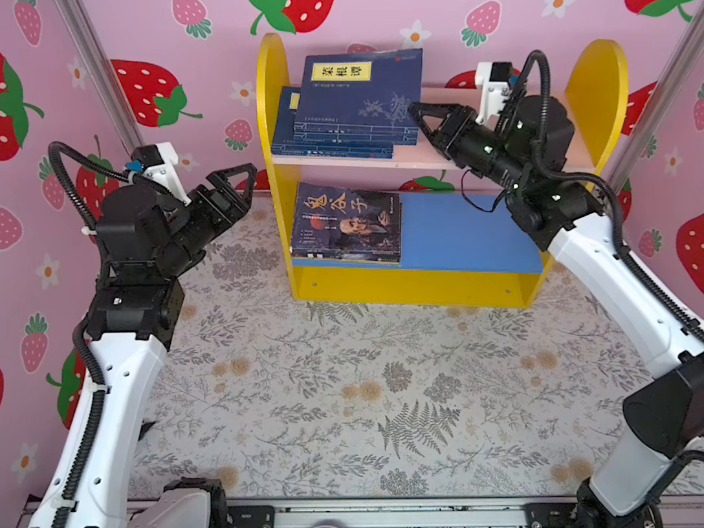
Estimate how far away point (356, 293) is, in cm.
102.7
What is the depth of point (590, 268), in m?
0.526
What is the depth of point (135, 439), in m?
0.450
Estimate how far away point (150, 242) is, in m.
0.515
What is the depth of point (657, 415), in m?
0.481
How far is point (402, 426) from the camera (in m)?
0.866
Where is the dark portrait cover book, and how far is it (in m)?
(331, 222), 0.933 m
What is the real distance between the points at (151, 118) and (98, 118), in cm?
10.7
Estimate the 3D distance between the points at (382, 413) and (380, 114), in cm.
54.1
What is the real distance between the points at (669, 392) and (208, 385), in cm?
76.4
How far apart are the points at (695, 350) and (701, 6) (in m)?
0.785
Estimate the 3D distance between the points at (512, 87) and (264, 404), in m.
0.694
